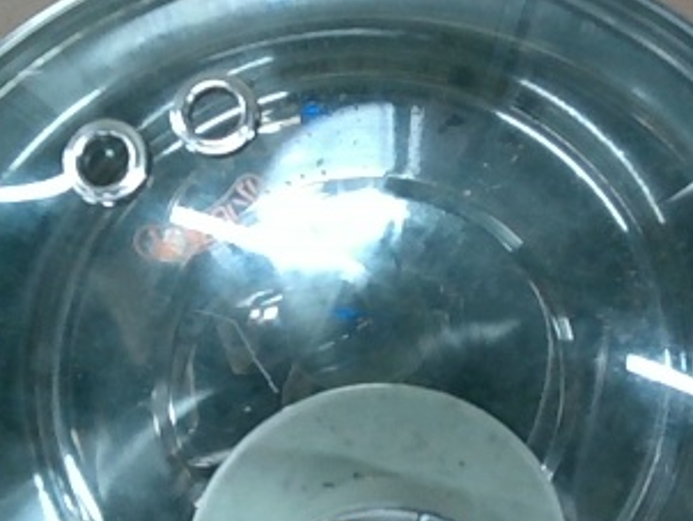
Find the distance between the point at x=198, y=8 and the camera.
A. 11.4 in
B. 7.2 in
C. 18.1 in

B. 7.2 in

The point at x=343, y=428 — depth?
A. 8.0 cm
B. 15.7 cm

B. 15.7 cm

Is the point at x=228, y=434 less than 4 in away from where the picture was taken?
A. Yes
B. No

B. No

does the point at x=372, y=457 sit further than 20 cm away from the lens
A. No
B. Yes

A. No

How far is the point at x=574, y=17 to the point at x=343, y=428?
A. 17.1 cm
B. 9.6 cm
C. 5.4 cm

B. 9.6 cm

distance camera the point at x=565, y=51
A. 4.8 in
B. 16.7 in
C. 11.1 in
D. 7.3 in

D. 7.3 in

